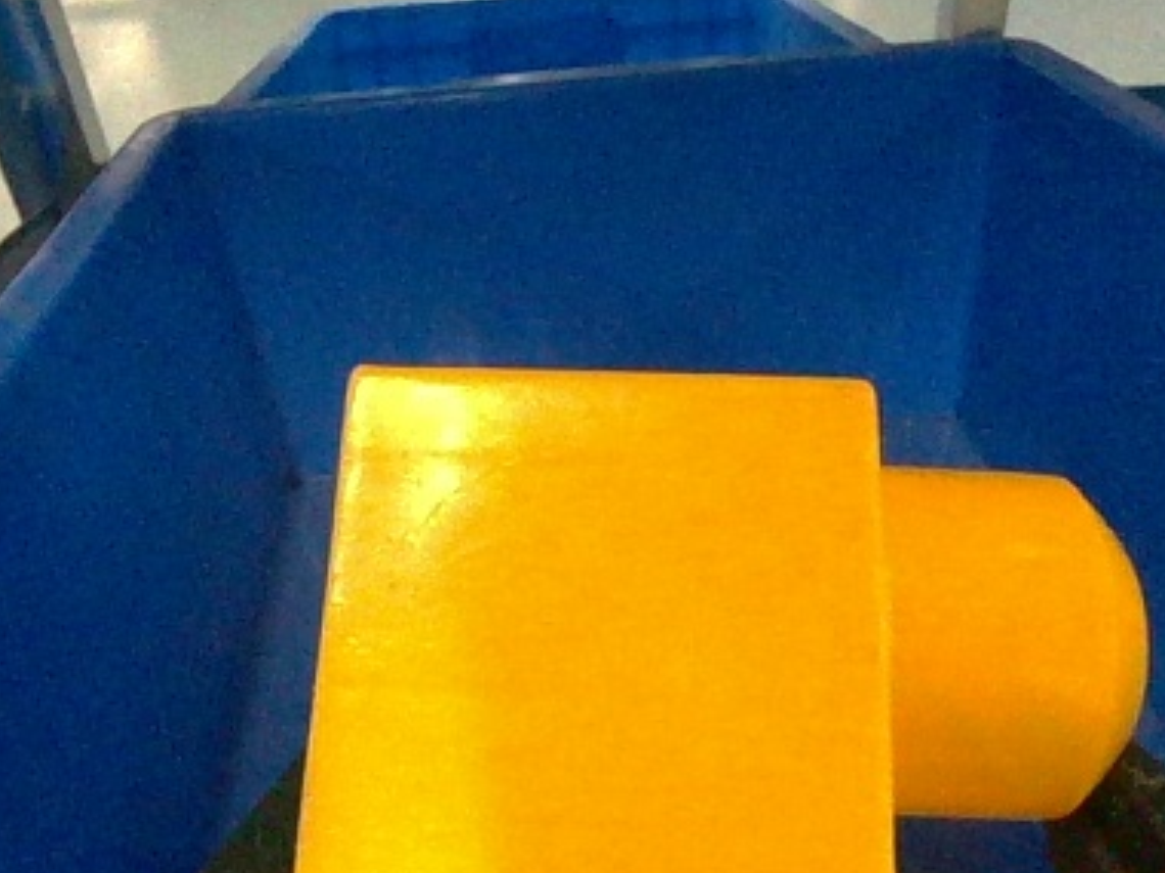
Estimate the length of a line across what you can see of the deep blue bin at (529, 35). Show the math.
True size ~ 34.9 cm
Edge pixels: (264, 58), (826, 10)
Size in the image = sqrt((826 - 264)**2 + (58 - 10)**2) = 564 px
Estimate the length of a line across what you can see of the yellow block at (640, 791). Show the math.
True size ~ 3.3 cm
Edge pixels: (305, 791), (890, 791)
Size in the image = 890 - 305 = 585 px
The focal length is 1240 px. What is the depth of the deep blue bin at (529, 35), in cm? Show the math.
Depth = focal length * true size / size in the image = 1240 * 34.9 / 564 = 76.7 cm
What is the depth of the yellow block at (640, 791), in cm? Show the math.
Depth = focal length * true size / size in the image = 1240 * 3.3 / 585 = 7.0 cm
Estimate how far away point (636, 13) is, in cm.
82.7
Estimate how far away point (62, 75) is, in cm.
77.8
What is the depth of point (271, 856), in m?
0.073
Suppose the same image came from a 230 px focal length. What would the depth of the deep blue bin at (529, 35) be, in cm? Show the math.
Depth = focal length * true size / size in the image = 230 * 34.9 / 564 = 14.2 cm
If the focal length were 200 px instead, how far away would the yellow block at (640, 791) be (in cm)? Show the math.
Depth = focal length * true size / size in the image = 200 * 3.3 / 585 = 1.1 cm
